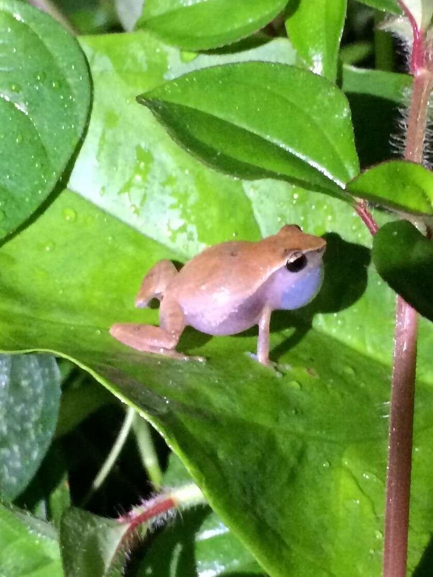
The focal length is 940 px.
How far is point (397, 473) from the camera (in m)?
0.092
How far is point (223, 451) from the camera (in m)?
0.091
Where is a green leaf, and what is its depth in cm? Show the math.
Pixel: (262, 123)
Opposite edges: (140, 95), (353, 149)
Span in the image = √((353 − 140)² + (149 − 95)²) = 220 px
Physical span ≈ 2.2 cm
Depth = focal length × physical span ÷ span in the image = 940 × 2.2 ÷ 220 = 9.4 cm
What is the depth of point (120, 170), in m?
0.111
